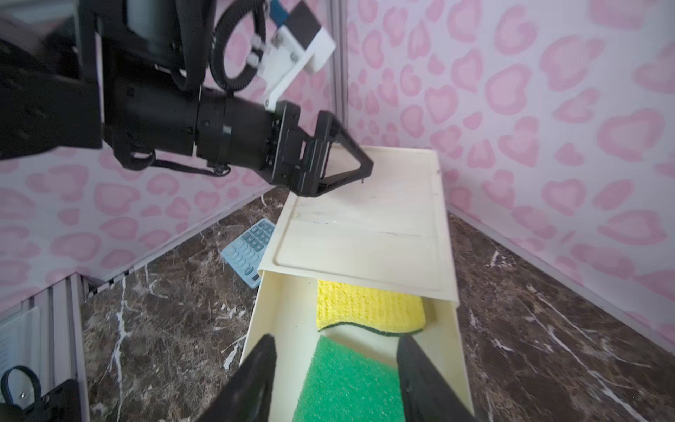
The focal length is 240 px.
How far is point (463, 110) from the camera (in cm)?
45.9
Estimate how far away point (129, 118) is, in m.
0.16
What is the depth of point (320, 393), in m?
0.21
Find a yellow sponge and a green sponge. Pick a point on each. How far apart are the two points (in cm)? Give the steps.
Yellow sponge: pixel (369, 307), depth ≈ 24.4 cm
Green sponge: pixel (346, 383), depth ≈ 21.2 cm
Offset across the image ≈ 5.7 cm
Depth offset = 24.4 - 21.2 = 3.2 cm
Distance = sqrt(offset across the image^2 + depth offset^2) = sqrt(5.7^2 + 3.2^2) = 6.5 cm
